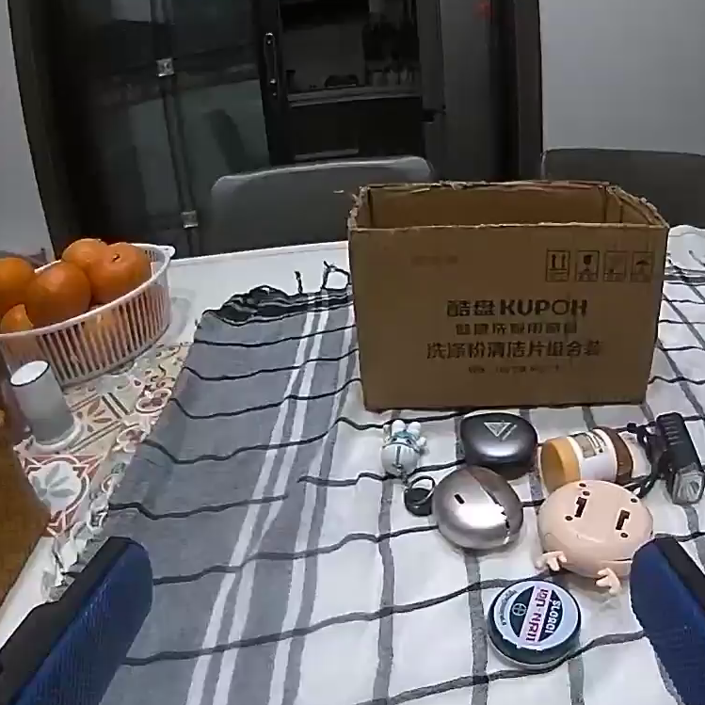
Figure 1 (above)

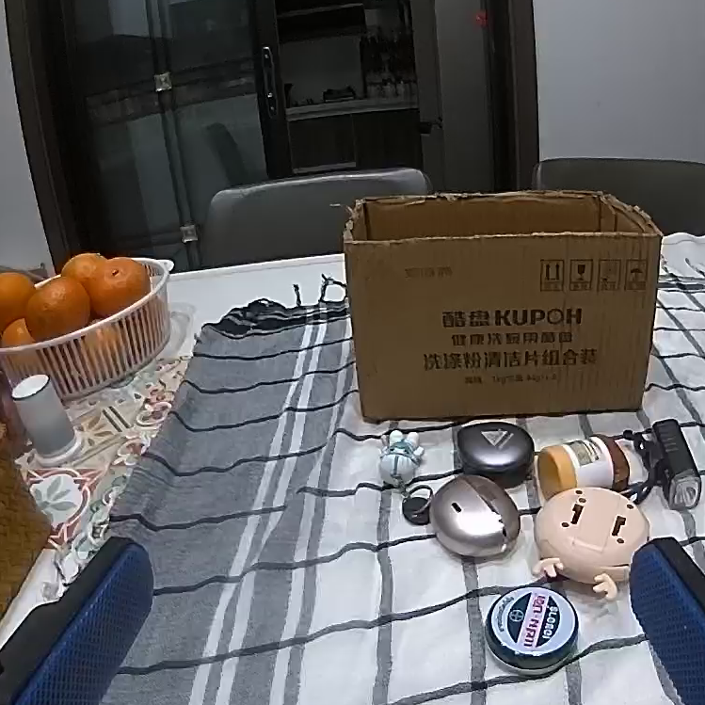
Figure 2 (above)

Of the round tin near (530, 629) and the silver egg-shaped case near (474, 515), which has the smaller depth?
Pretty sure it's the round tin.
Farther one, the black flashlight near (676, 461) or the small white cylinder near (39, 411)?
I think the small white cylinder.
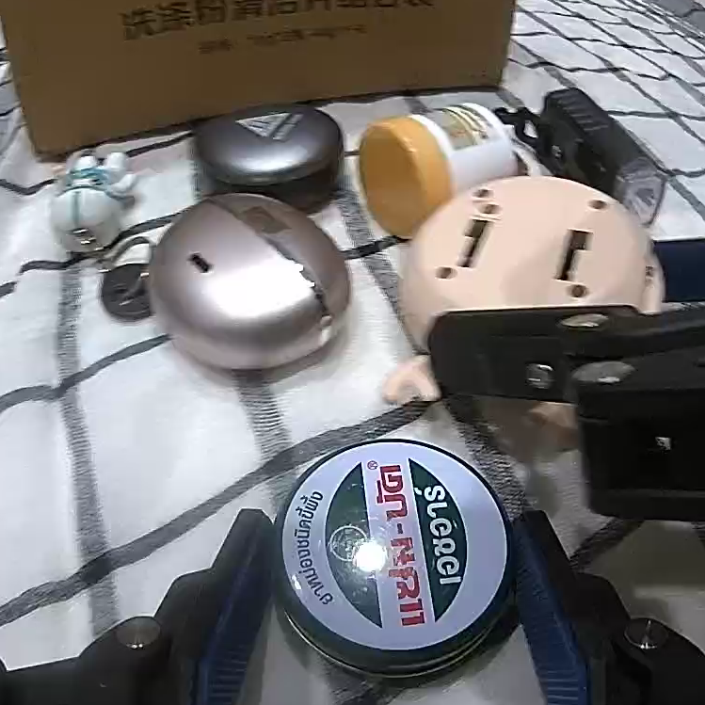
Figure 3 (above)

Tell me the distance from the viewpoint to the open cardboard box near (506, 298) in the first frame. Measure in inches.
It's about 15.8 inches away.
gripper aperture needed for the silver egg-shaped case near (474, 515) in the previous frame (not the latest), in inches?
About 2.2 inches.
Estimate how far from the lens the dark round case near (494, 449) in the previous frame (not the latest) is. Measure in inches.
15.1 inches or so.
